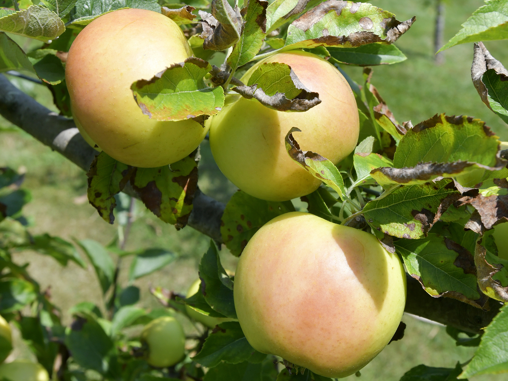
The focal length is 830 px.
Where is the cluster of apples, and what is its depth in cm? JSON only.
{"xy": [293, 251], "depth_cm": 36.2}
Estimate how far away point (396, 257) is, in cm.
37.6
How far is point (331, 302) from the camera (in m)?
0.356
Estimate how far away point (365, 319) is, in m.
0.359
